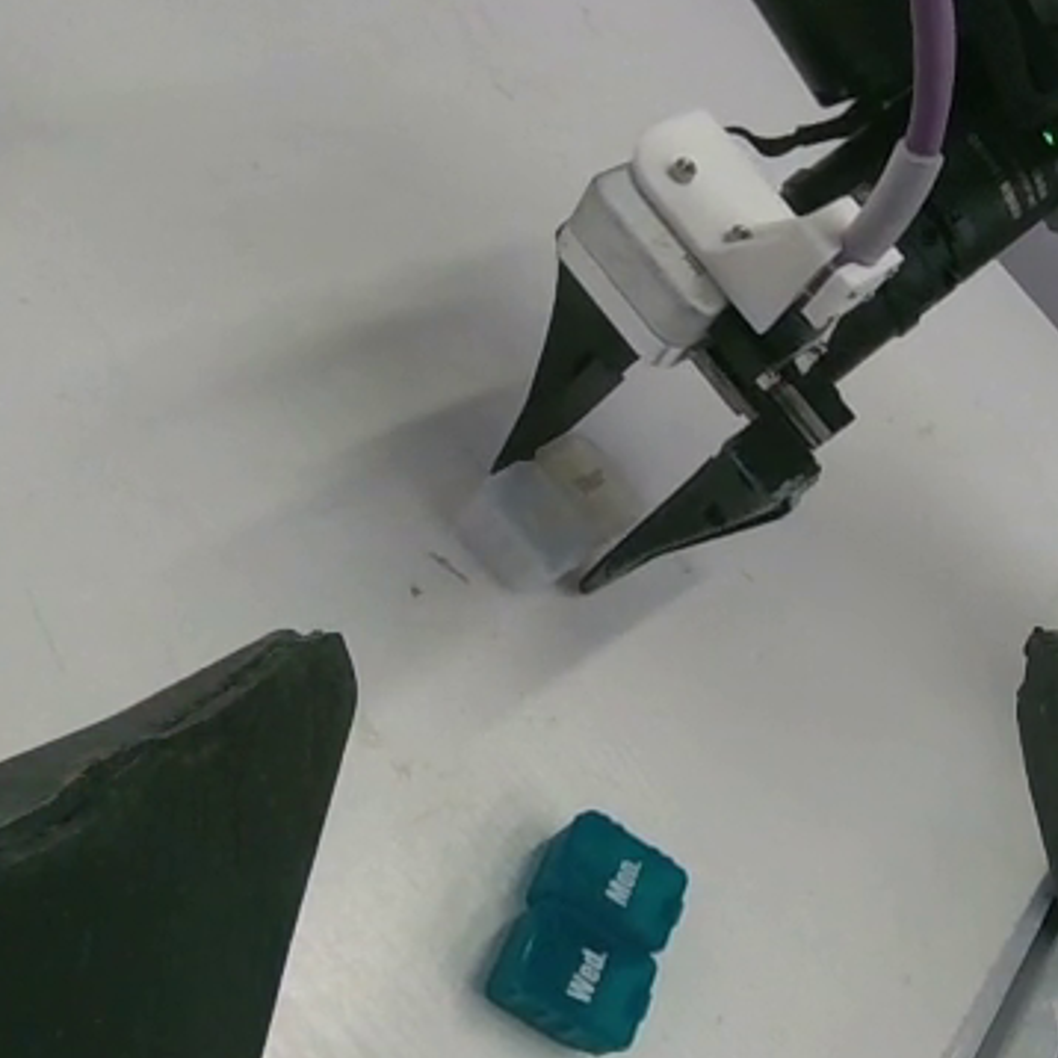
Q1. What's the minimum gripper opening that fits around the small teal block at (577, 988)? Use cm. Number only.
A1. 2.9

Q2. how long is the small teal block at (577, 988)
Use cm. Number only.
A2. 4.2

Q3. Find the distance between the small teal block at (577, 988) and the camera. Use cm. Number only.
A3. 30.6

